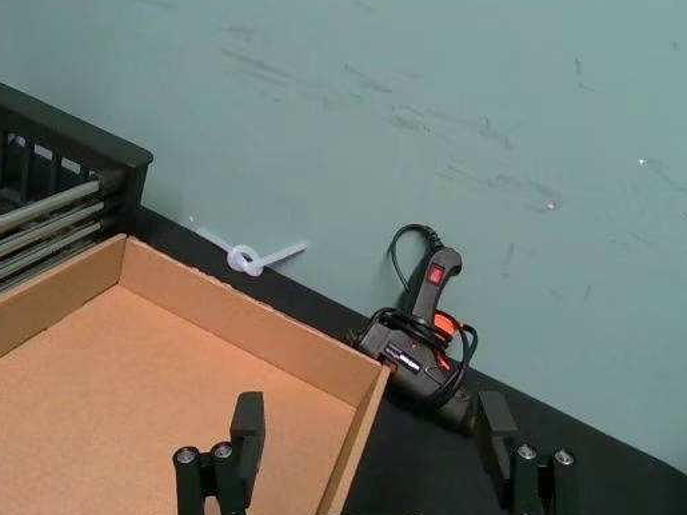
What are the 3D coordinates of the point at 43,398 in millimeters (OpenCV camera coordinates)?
(-155, 73, 273)

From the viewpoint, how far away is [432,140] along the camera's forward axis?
0.372 m

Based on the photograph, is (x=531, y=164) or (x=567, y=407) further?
(x=567, y=407)

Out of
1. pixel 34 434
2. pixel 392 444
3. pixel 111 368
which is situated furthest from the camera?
pixel 392 444

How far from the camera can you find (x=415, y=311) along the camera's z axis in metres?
0.361

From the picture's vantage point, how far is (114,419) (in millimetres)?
276

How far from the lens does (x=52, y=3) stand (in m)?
0.435

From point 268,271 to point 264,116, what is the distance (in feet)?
0.424

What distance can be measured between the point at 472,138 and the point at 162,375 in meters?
0.255

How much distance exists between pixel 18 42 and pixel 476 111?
402 millimetres

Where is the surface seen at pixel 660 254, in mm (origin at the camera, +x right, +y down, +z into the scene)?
(218, -2, 354)

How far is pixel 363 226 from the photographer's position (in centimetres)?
41.4

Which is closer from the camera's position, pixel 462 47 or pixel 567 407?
pixel 462 47

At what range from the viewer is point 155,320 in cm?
35.1

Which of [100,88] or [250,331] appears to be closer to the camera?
[250,331]

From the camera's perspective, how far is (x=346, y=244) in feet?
1.393

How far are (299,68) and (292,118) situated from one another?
3.7cm

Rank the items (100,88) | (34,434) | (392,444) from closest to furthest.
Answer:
(34,434), (392,444), (100,88)

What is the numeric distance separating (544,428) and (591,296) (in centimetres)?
10.7

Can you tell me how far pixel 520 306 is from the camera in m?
0.399

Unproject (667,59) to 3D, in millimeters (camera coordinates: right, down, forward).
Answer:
(197, -121, 311)

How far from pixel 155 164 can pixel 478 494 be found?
0.361m

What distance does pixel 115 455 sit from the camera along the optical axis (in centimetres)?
26.0
